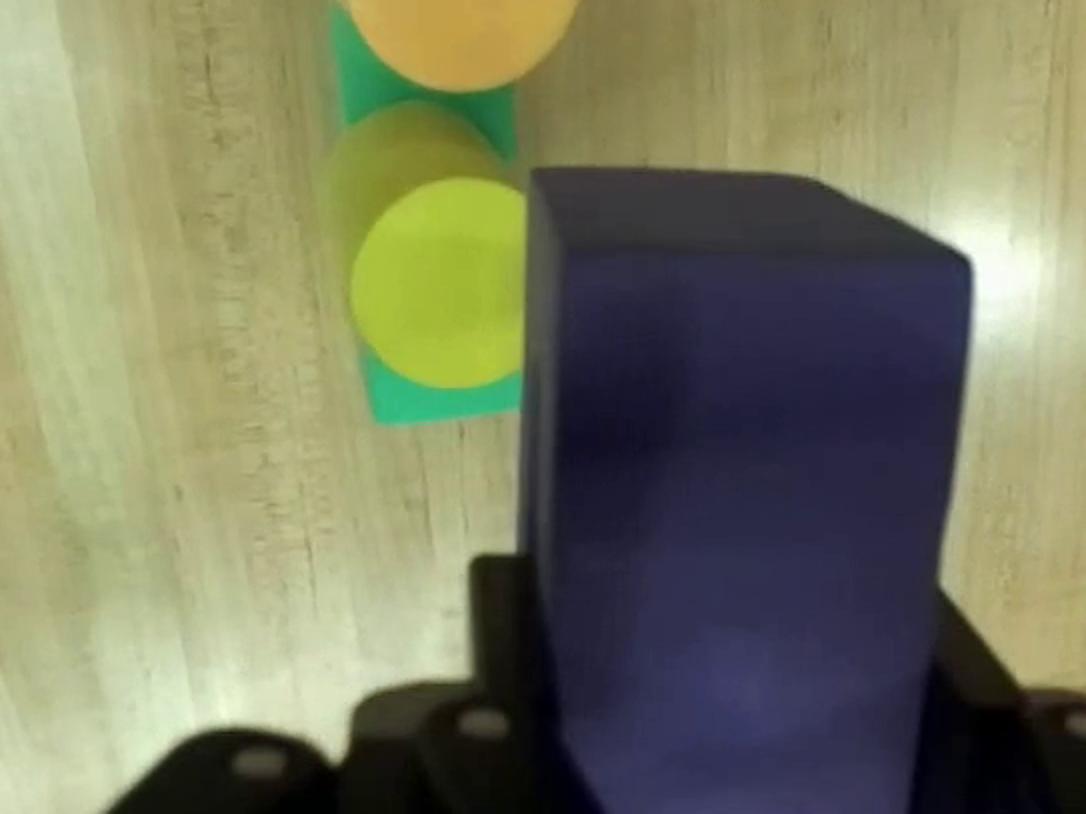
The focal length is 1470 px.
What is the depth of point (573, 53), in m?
0.395
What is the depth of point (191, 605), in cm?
44.7
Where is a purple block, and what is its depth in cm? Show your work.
Position in the image: (747, 311)
Edges: (538, 569), (936, 586)
Apparent span = sqrt((936 - 538)^2 + (586 - 569)^2) = 398 px
True span: about 3.9 cm
Distance from the camera = focal length * true span / apparent span = 1470 * 3.9 / 398 = 14.4 cm
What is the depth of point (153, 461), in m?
0.427
